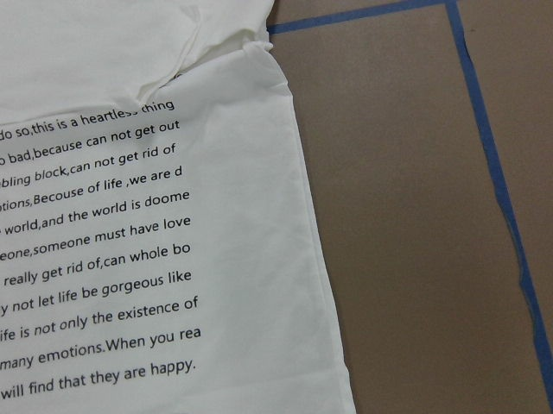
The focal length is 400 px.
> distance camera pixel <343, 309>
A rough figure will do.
Around 304 millimetres.
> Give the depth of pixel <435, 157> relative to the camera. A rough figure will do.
Around 323 millimetres.
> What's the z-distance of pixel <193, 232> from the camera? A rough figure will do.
Around 331 millimetres.
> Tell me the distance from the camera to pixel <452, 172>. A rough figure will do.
Around 319 millimetres.
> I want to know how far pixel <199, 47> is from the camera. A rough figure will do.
Around 360 millimetres.
